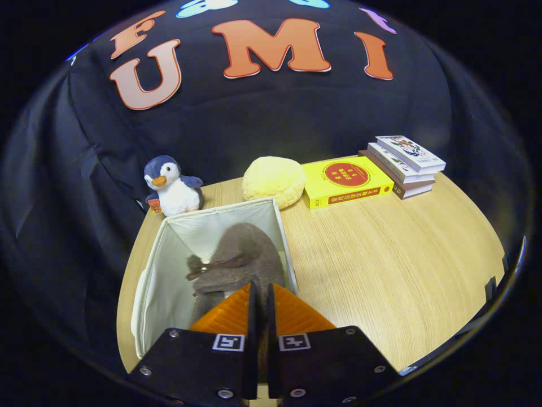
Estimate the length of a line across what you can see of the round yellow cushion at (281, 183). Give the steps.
True span ≈ 15.3 cm
Opposite edges: (244, 173), (304, 189)
Span in the image = √((304 - 244)² + (189 - 173)²) = 62 px
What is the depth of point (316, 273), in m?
0.328
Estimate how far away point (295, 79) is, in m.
0.455
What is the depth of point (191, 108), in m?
0.511
